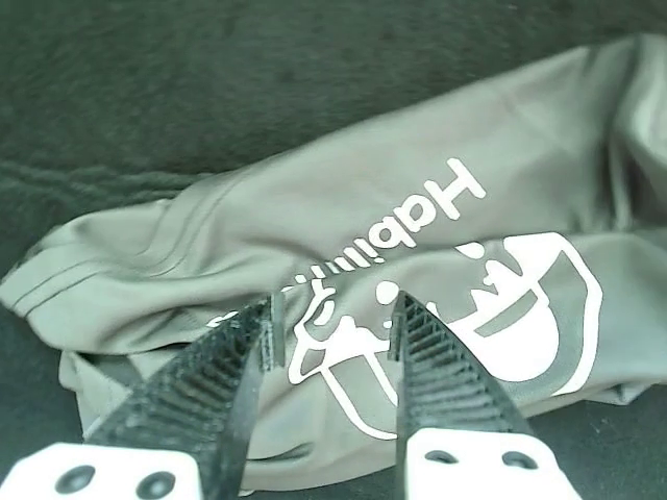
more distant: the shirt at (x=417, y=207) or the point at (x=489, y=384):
The shirt at (x=417, y=207).
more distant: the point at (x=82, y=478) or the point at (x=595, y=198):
The point at (x=595, y=198).
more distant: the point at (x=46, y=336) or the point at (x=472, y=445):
The point at (x=46, y=336).
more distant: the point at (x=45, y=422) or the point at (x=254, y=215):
The point at (x=45, y=422).
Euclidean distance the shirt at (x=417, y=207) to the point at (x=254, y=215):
7.0 centimeters.
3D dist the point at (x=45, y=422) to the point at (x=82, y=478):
20.6 centimeters.
